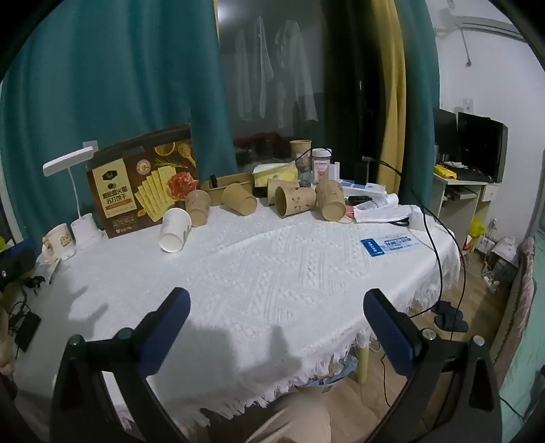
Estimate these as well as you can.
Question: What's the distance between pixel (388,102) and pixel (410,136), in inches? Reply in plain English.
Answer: As the crow flies, pixel (388,102) to pixel (410,136) is 8.1 in.

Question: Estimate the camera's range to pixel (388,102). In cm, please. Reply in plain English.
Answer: From where the picture was taken, pixel (388,102) is about 74.1 cm away.

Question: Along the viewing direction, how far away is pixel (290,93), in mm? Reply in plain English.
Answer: In camera coordinates, pixel (290,93) has a depth of 1225 mm.

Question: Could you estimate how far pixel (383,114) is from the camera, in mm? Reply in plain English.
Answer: The depth of pixel (383,114) is 831 mm.

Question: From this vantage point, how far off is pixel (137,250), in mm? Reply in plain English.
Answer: Pixel (137,250) appears at a camera distance of 432 mm.

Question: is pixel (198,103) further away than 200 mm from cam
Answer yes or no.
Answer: yes

